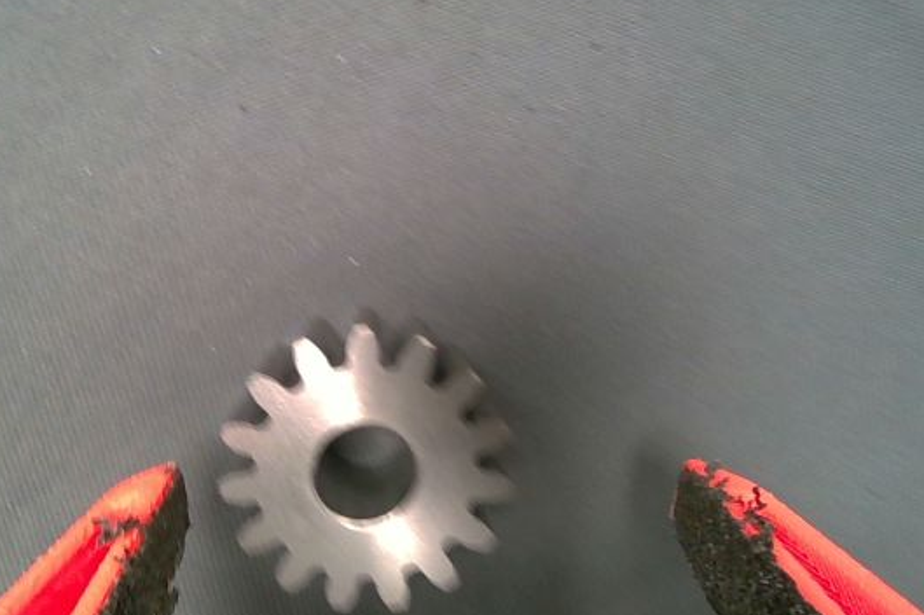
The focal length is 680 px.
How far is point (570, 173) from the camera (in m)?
0.115
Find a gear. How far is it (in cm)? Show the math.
Position in the image: (358, 393)
Edges: (365, 325), (365, 580)
Apparent size = 580 - 325 = 255 px
True size ~ 3.7 cm
Depth = focal length * true size / apparent size = 680 * 3.7 / 255 = 9.9 cm
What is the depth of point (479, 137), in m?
0.114
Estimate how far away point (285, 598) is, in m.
0.125
